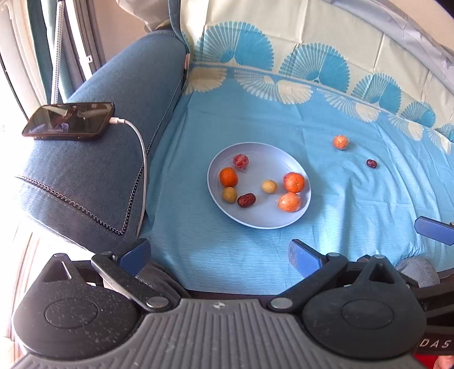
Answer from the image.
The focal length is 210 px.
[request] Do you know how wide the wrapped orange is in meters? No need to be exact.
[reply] 0.04 meters
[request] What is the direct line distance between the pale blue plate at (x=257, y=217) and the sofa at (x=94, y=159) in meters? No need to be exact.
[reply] 0.27 meters
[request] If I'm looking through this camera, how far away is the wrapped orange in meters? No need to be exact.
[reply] 0.35 meters
